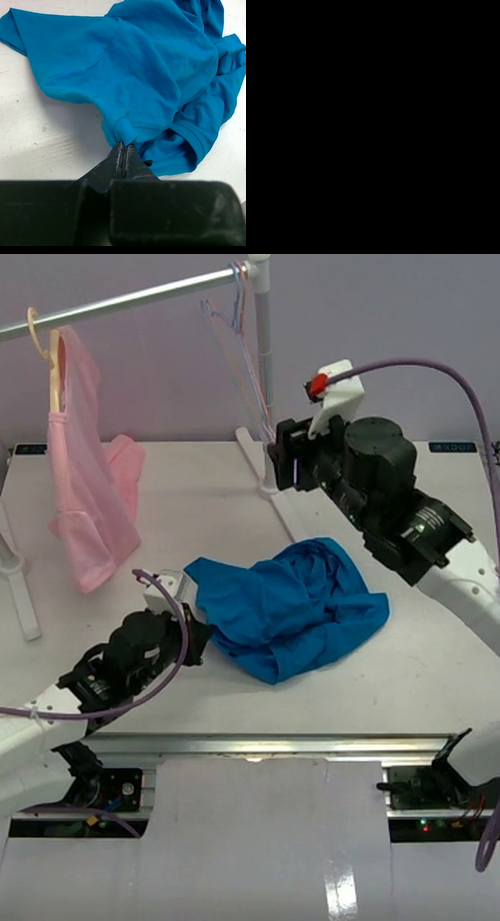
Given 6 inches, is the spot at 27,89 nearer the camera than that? no
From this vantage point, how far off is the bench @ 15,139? Somewhere near 9.1 inches.
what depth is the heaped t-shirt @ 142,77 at I'd estimate 9.0 inches.
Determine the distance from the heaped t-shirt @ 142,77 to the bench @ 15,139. Straight line: 6.3 inches.
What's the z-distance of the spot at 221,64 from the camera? Maybe 12.0 inches.
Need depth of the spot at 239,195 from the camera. About 11.9 inches from the camera.
